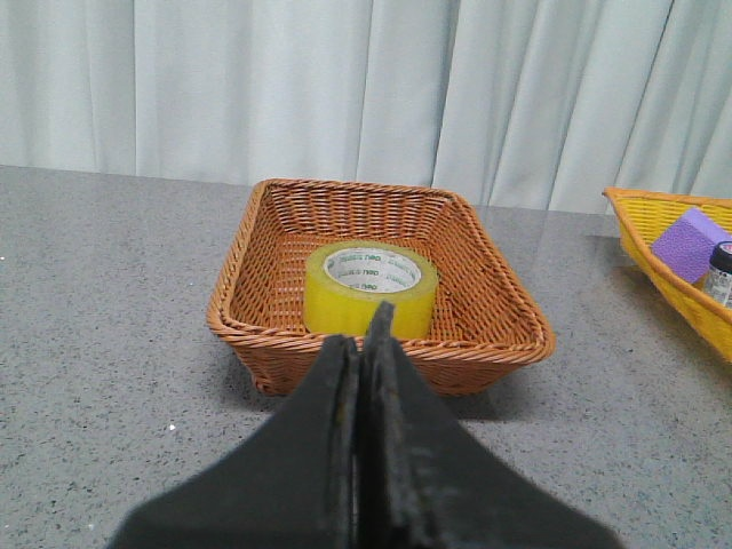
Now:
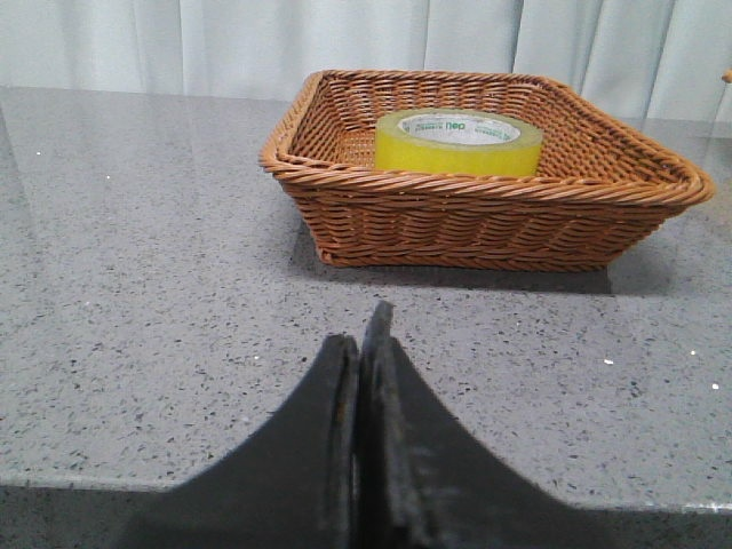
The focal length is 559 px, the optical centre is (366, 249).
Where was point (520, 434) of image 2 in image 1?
out of view
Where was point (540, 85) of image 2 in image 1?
[451, 200]
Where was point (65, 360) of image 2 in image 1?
[47, 501]
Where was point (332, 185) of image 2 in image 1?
[264, 348]
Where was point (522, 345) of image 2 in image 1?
hidden
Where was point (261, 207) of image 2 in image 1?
[206, 325]
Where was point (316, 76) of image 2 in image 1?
[259, 188]
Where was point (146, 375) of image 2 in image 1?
[112, 514]
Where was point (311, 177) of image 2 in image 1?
[249, 342]
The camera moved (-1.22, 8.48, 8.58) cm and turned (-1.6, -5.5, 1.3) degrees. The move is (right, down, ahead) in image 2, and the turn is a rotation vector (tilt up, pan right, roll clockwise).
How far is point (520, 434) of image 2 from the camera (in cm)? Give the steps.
In image 1: out of view, so can't triangulate
Depth by eye ≈ 21.5 cm
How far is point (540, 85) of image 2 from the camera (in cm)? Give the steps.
In image 1: (451, 200)
Lens distortion: small
Corrected for the turn = (451, 200) rotated by (1.6, 5.5, -1.3) degrees = (506, 181)
Disparity in y = 181 − 85 = 96 px
Pixels from centre = 181 − 249 = -68 px
Depth = (focal length × move down − pixels from centre × move ahead) / disparity = (559 × 8.48 − (-68) × 8.58) / 96 = (4740.32 − (-583.44)) / 96 = 5323.76 / 96 = 55.5 cm
